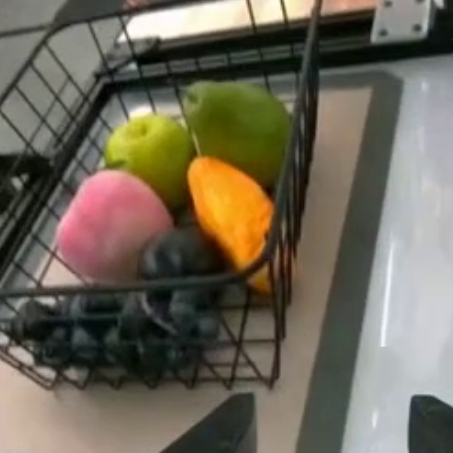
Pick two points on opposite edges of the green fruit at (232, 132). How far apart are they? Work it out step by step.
True span ≈ 5.8 cm
Edge pixels: (219, 159), (257, 86)
Span in pixels = √((257 − 219)² + (159 − 86)²) = 82 px
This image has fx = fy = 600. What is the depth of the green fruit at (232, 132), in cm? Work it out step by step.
Distance = focal length × true span ÷ span in pixels = 600 × 5.8 ÷ 82 = 42.4 cm
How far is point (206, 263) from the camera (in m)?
0.376
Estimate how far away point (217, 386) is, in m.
0.364
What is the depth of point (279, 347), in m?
0.364
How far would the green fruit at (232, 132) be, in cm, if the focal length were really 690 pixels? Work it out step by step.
Distance = focal length × true span ÷ span in pixels = 690 × 5.8 ÷ 82 = 48.8 cm
